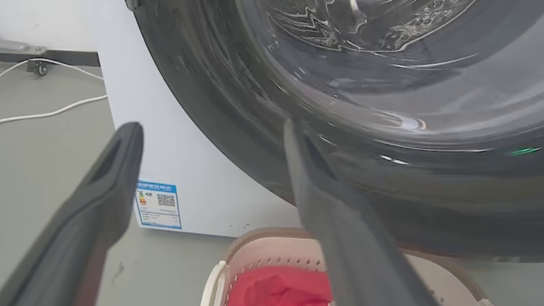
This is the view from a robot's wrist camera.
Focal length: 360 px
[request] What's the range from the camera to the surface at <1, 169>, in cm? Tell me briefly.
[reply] Along the camera's viewing axis, the surface at <1, 169> is 71.5 cm out.
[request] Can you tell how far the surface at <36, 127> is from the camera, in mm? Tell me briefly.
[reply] The depth of the surface at <36, 127> is 823 mm.
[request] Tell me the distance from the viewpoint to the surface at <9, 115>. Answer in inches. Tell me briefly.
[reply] The distance between the lens and the surface at <9, 115> is 33.3 in.
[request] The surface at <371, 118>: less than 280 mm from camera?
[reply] No.
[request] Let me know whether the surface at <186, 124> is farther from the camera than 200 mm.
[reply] Yes.
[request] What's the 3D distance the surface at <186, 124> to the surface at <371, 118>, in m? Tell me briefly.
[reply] The 3D distance between the surface at <186, 124> and the surface at <371, 118> comes to 0.225 m.
